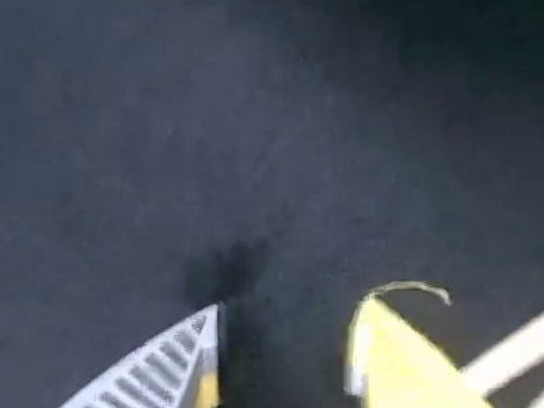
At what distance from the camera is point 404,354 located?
0.113 metres

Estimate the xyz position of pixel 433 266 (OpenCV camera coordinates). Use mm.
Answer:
(39, 15, 146)

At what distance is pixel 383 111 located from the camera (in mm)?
152

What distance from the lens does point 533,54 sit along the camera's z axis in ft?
0.487

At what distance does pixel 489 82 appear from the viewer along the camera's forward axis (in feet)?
0.488

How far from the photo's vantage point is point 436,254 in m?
0.147

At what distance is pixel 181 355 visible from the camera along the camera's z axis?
117mm

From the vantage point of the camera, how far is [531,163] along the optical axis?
5.80 inches

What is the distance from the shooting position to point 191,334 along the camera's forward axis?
0.123 m

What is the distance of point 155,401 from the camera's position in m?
0.102
